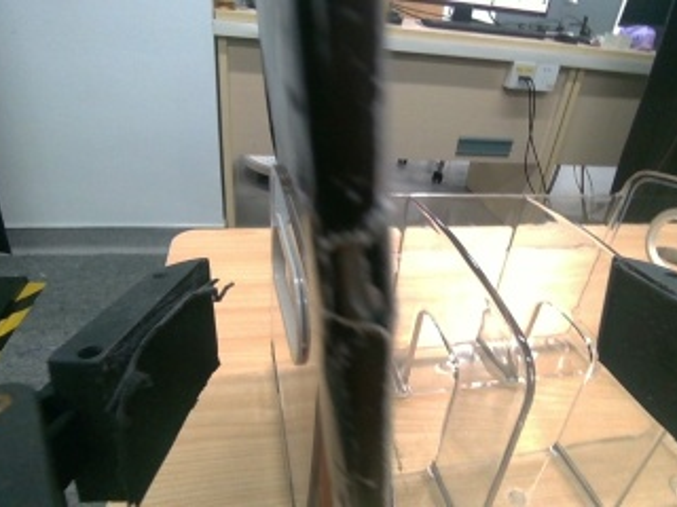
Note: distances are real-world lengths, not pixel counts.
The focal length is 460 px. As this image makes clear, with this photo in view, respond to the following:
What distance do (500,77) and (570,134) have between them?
389 millimetres

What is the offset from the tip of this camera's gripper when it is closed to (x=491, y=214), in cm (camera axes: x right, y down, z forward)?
(8.5, -3.3, 17.9)

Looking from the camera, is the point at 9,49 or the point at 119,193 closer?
the point at 9,49

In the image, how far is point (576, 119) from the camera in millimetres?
1654

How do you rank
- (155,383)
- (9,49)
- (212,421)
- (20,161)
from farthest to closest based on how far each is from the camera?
(20,161), (9,49), (212,421), (155,383)

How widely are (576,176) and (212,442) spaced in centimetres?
201.4

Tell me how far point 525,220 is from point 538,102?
1511mm

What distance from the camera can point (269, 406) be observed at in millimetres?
283

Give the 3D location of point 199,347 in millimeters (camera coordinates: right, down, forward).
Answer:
(-26, 18, 88)

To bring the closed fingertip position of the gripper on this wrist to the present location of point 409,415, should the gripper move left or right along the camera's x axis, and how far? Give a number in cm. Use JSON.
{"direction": "right", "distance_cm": 3.0}

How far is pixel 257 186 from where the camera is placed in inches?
80.87

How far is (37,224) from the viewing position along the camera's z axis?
1.502m

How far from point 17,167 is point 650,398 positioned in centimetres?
169.7

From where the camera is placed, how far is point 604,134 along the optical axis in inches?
67.19

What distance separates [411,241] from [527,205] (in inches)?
3.13

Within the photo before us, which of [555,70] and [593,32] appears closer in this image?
[555,70]

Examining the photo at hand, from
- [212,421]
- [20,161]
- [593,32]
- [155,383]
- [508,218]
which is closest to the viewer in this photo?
[155,383]

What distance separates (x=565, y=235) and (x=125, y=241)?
1519mm

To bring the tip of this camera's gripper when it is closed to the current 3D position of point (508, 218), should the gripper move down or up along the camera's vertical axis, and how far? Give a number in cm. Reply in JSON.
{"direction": "up", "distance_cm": 3.1}

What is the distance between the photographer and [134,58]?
4.307 ft

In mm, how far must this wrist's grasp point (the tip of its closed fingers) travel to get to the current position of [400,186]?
2184

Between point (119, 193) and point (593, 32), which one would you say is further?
point (593, 32)

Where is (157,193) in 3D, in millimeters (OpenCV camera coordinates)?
(-588, -197, 1520)

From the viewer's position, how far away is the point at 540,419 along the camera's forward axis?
0.290 m

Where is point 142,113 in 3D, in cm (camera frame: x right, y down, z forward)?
(-58.2, -41.9, 138.8)

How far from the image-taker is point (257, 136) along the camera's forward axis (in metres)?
1.507

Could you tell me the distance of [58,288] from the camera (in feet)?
4.463
